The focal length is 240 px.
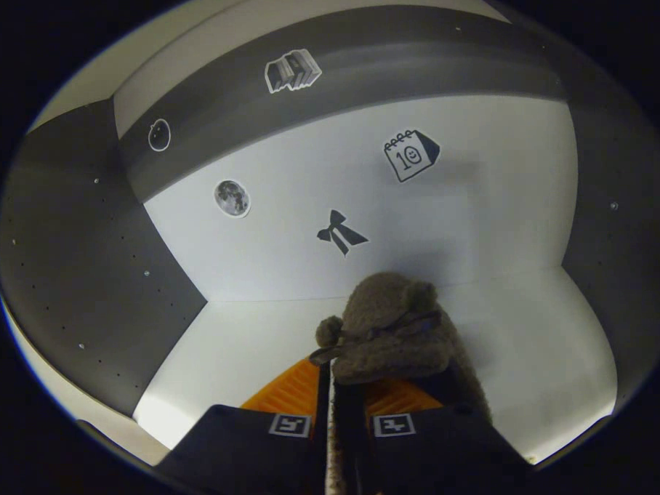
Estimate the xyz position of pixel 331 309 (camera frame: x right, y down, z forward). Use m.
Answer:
(0.001, 0.078, 0.249)

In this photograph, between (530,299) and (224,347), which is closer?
(530,299)

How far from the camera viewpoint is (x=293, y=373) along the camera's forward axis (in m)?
0.11

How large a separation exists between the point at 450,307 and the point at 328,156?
0.627ft

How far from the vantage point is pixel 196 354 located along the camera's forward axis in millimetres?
232

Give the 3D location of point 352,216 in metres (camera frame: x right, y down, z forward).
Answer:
(0.020, -0.031, 0.201)

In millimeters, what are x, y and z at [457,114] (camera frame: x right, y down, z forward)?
(96, -117, 130)

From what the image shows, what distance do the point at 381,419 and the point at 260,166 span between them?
0.709 feet

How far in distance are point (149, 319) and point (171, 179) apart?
206 mm

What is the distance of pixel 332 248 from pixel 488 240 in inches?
6.02

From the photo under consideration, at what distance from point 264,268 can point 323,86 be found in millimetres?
221

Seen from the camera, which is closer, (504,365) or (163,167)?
(504,365)

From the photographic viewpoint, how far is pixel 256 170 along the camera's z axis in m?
0.19

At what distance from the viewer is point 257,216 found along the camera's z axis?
8.73 inches

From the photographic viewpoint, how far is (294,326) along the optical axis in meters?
0.24

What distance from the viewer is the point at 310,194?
198 mm

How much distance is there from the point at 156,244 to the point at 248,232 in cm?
16.6

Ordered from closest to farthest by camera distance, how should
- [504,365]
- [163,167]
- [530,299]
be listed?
[504,365], [530,299], [163,167]

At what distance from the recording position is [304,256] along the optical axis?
0.24m

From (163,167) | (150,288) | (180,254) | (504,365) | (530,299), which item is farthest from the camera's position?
(180,254)

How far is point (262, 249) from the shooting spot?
245 millimetres

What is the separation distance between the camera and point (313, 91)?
14.4 cm
